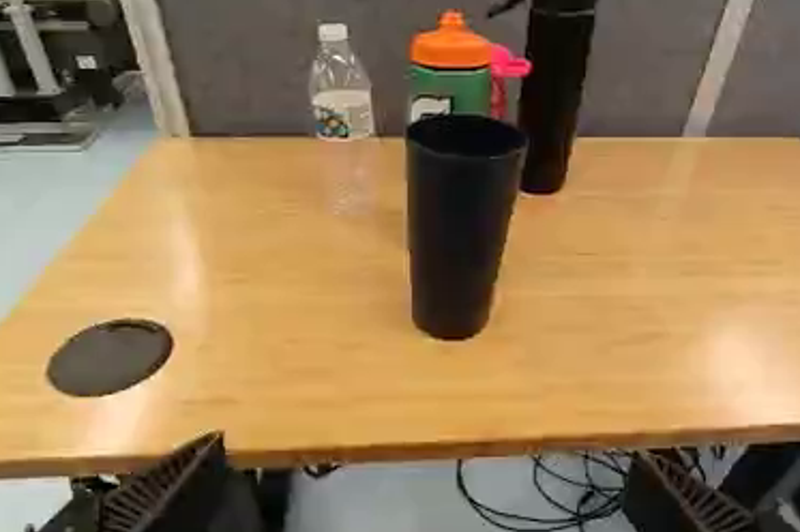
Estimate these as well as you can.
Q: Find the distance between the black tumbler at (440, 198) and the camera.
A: 36.3cm
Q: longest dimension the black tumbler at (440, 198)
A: 18.1cm
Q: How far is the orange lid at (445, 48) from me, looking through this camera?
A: 42.4cm
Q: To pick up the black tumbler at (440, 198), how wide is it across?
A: 7.5cm
